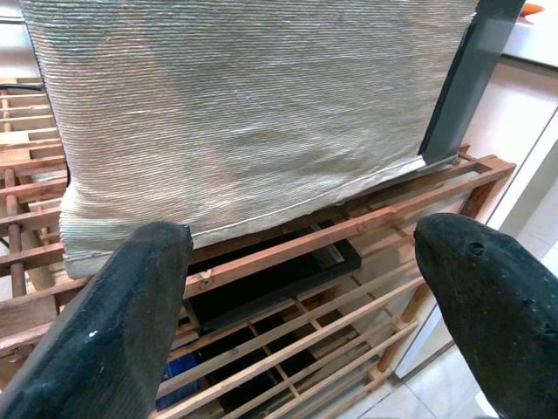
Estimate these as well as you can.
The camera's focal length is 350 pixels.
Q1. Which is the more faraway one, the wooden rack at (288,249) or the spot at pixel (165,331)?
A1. The wooden rack at (288,249)

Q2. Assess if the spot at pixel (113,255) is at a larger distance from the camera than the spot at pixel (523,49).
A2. No

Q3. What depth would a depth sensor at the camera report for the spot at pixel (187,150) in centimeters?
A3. ~20.8cm

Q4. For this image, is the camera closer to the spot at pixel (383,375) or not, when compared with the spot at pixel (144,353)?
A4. No

